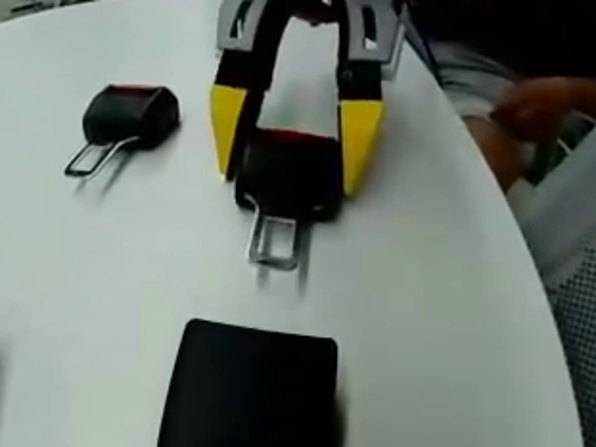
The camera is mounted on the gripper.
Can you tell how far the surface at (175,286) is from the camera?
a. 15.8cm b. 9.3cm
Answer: a
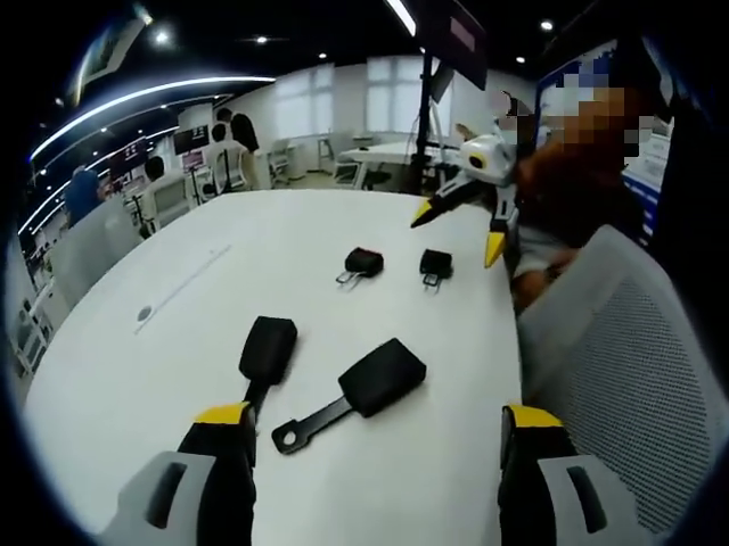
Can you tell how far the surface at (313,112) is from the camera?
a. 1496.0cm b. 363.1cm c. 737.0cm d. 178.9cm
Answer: b
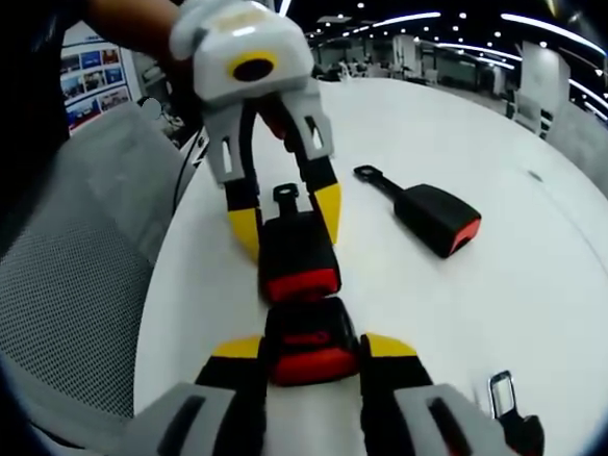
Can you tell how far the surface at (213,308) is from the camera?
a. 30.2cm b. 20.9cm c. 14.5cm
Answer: c
